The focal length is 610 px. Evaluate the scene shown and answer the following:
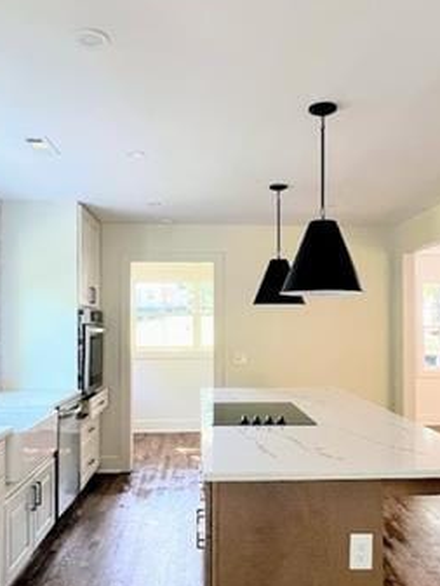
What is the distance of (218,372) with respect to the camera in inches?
245

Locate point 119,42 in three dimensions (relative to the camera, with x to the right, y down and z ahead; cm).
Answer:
(-36, -90, 226)

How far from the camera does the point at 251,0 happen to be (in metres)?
1.95

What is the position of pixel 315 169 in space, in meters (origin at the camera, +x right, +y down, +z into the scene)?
(0.63, -0.80, 4.03)

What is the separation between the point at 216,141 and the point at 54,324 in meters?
2.24

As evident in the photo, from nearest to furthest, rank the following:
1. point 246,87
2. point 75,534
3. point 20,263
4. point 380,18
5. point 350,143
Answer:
point 380,18
point 246,87
point 350,143
point 75,534
point 20,263

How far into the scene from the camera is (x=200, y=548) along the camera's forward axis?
3536mm

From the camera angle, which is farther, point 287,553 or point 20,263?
point 20,263

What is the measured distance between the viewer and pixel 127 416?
19.7 ft

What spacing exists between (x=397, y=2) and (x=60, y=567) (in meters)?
3.34

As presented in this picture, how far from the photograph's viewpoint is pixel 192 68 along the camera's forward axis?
2481 millimetres

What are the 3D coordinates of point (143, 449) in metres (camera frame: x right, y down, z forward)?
(-0.89, 1.84, 7.10)

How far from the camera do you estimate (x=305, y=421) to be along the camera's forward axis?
126 inches

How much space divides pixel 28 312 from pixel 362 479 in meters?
3.49

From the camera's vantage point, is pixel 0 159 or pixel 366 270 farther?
pixel 366 270

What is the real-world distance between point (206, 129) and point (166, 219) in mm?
2781

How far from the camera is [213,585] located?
224cm

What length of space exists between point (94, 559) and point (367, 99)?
118 inches

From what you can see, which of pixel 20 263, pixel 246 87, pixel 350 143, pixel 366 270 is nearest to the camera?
pixel 246 87

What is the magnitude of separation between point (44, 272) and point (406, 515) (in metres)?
3.40

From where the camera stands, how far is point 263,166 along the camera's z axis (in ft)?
12.9

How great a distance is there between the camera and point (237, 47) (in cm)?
229

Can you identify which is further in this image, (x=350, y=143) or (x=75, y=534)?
(x=75, y=534)
